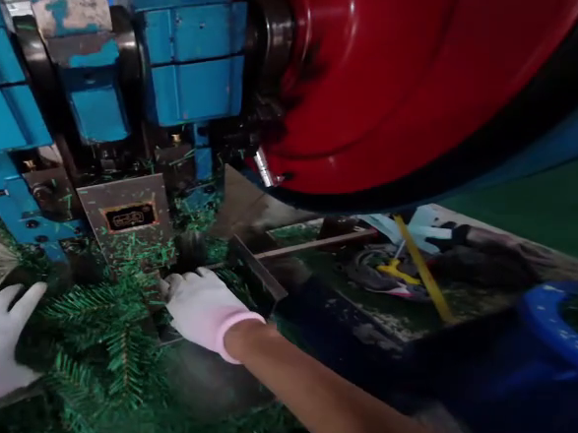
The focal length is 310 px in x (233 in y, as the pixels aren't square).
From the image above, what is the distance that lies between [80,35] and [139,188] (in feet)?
0.45

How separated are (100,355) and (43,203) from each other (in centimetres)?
29.5

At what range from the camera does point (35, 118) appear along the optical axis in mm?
136

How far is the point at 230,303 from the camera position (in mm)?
387

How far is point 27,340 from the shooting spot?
276 mm

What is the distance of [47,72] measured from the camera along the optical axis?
0.14 metres

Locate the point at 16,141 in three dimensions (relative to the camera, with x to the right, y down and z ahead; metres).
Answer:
(-0.147, -0.057, 0.131)

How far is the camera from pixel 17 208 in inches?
8.21

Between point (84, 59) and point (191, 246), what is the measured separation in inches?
15.26

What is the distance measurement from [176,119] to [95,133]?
0.06 metres

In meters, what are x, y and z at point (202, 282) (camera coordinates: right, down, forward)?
(-0.107, 0.118, 0.412)

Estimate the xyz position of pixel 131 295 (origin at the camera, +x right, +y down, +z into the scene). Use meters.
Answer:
(-0.178, 0.130, 0.342)

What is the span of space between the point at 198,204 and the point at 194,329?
0.639ft

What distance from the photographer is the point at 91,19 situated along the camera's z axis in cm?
12.6

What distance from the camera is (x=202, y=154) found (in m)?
0.28

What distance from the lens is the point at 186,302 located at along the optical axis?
368 mm

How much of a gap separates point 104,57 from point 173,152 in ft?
0.43

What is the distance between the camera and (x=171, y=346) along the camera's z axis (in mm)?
405
